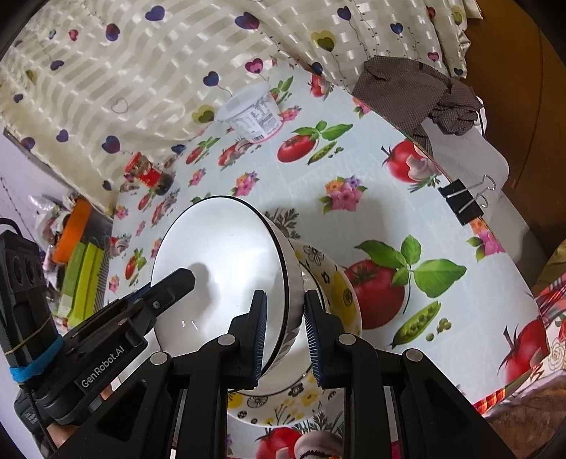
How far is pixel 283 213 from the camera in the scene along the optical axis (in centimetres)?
29.0

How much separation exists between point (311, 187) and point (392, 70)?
1.747ft

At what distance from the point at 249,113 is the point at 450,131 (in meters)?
0.483

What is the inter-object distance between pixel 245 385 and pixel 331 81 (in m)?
0.684

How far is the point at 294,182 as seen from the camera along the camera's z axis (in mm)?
308

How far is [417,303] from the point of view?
0.162 m

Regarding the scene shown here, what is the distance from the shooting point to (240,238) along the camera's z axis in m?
0.154

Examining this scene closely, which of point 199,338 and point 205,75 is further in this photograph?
point 205,75

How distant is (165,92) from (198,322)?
60.9 centimetres

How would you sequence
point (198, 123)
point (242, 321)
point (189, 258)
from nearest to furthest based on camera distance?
point (242, 321), point (189, 258), point (198, 123)

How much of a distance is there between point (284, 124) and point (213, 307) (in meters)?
0.363

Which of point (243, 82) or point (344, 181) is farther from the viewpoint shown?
point (243, 82)

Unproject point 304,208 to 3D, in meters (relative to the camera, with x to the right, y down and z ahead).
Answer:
(0.027, -0.027, 0.277)

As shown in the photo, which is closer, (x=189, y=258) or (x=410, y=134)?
(x=189, y=258)

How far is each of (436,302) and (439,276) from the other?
0.94 inches

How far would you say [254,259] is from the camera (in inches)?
6.12

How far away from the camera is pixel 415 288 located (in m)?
0.170

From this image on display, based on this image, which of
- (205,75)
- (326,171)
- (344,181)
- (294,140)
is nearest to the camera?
(344,181)

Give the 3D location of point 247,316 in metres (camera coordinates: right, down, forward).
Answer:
(-0.016, 0.039, 0.094)

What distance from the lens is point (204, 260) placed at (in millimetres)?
161

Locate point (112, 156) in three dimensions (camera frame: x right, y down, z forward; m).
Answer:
(-0.545, -0.244, 0.534)

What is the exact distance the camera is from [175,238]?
0.494 ft

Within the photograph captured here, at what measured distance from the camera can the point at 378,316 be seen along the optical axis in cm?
17.6
